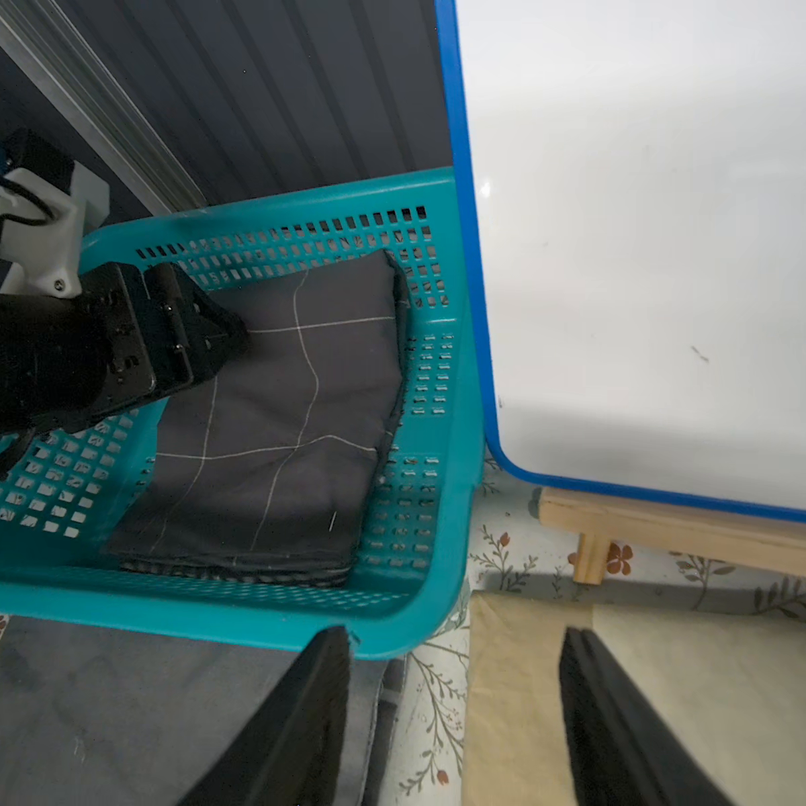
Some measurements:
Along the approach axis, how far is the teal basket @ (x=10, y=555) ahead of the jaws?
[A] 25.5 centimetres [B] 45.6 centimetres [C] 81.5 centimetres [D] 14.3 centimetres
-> D
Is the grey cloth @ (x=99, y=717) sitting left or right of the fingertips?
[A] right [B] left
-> B
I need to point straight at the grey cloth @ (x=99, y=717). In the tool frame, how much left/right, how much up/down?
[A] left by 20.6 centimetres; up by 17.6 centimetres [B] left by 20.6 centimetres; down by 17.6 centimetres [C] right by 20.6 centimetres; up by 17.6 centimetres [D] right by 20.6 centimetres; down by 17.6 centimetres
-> B
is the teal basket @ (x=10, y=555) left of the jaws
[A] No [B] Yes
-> B
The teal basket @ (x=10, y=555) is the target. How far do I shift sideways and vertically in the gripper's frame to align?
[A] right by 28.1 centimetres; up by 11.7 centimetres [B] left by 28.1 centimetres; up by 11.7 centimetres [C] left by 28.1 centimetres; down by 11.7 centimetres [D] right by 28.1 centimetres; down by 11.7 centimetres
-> C
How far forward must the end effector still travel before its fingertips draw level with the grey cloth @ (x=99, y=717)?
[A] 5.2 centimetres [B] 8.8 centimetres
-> B
